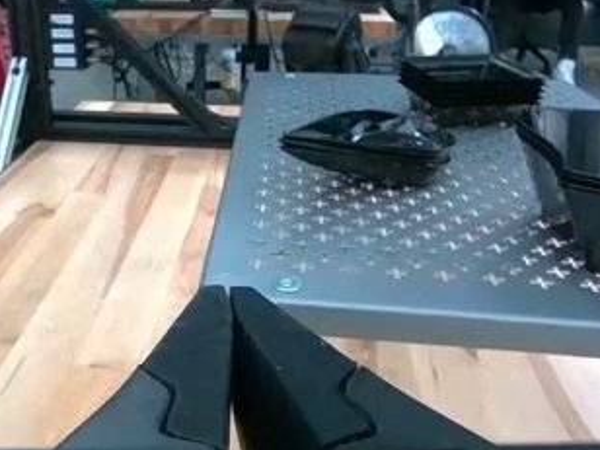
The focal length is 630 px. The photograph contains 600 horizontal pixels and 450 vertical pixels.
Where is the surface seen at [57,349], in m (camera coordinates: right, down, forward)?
(-0.161, 0.084, 0.403)

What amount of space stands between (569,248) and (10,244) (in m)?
0.445

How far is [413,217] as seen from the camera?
0.865ft

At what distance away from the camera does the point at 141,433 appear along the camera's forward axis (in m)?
0.060

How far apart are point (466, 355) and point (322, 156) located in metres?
0.223

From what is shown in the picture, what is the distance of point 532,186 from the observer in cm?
29.6

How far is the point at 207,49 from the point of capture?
169.0 cm

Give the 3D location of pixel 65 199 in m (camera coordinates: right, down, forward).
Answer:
(-0.236, -0.025, 0.610)

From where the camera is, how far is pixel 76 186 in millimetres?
641

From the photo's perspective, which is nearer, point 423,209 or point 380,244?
point 380,244

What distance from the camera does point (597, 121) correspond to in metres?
0.276

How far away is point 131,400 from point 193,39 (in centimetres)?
169.9

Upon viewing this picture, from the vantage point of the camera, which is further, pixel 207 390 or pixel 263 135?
pixel 263 135

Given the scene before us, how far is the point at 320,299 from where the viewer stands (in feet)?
0.675

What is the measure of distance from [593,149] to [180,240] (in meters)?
0.355

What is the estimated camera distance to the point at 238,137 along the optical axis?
0.334 m

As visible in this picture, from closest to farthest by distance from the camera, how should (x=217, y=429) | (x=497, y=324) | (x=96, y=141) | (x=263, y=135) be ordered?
(x=217, y=429)
(x=497, y=324)
(x=263, y=135)
(x=96, y=141)

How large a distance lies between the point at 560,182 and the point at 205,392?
18.4 centimetres

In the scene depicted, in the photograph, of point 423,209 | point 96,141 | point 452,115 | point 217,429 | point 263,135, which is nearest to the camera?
point 217,429

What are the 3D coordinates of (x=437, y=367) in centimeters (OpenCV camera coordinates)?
(8.4, 9.0, 42.3)

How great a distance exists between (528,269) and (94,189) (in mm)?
503

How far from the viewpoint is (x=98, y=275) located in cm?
49.0

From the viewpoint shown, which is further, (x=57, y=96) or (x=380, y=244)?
(x=57, y=96)
